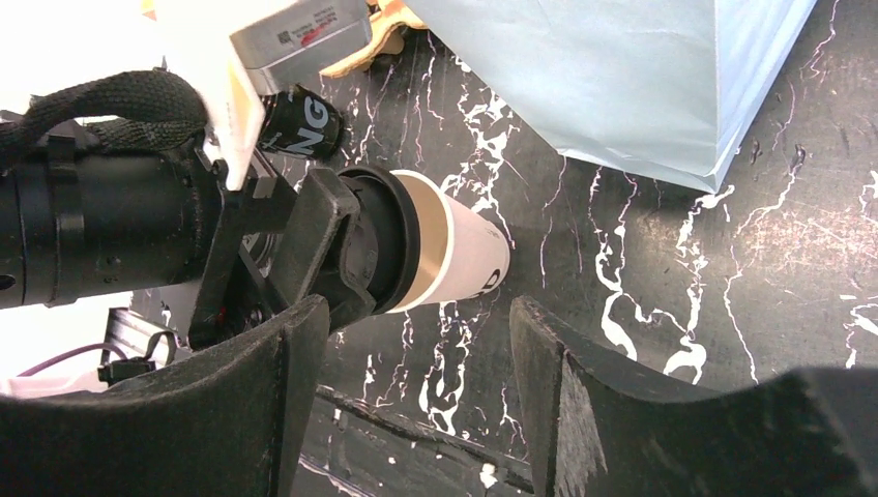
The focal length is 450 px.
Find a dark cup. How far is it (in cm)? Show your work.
Position in the image: (300, 134)
Endpoints: (296, 157), (305, 89)
Size in the image = sqrt((305 - 296)^2 + (157 - 89)^2) = 69 px
Actual size: about 6.5 cm
Depth = focal length * actual size / size in the image = 450 * 6.5 / 69 = 42.4 cm
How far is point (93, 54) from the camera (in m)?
0.66
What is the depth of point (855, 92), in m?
0.25
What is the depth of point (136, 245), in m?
0.14
